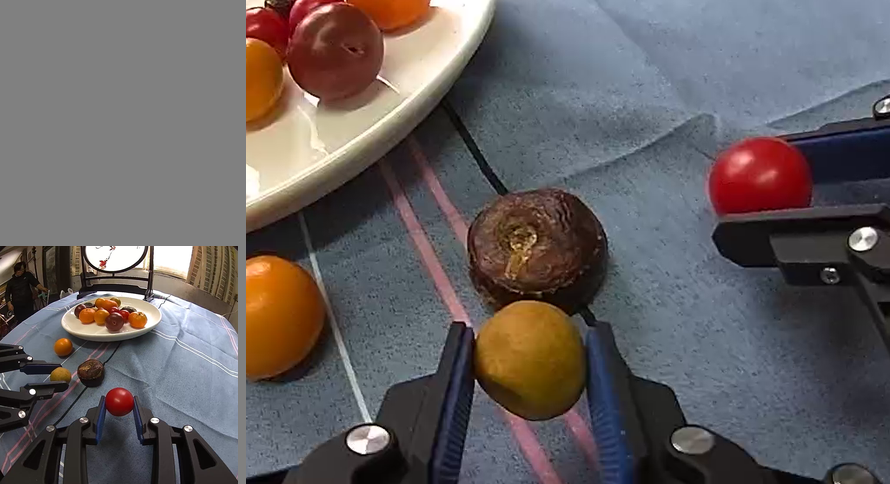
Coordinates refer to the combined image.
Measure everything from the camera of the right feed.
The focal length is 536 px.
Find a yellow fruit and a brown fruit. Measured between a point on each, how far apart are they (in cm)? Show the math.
Yellow fruit: pixel (529, 359), depth: about 11.0 cm
Brown fruit: pixel (538, 250), depth: about 15.0 cm
Offset in the image plane: about 2.0 cm
Depth offset = 15.0 - 11.0 = 4.0 cm
Total distance = sqrt(offset in the image plane^2 + depth offset^2) = sqrt(2.0^2 + 4.0^2) = 4.5 cm
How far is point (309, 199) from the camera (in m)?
0.169
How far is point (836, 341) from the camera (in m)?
0.141
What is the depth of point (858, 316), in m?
0.145
